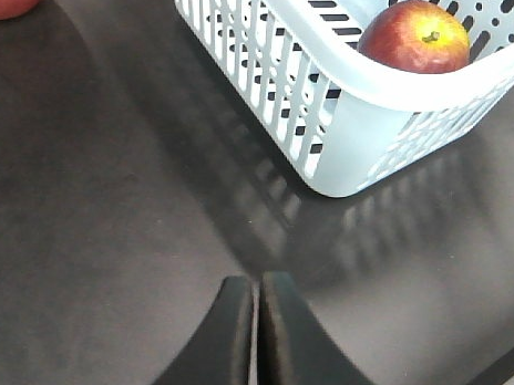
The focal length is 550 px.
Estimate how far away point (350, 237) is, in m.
0.356
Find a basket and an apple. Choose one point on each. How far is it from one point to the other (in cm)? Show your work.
Basket: pixel (280, 6), depth ~ 26.1 cm
Apple: pixel (415, 35), depth ~ 35.4 cm
Gap in the image plane ~ 9.1 cm
Depth gap = 35.4 - 26.1 = 9.3 cm
Distance = sqrt(gap in the image plane**2 + depth gap**2) = sqrt(9.1**2 + 9.3**2) = 13.0 cm
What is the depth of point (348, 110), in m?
0.284
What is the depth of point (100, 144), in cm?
37.0
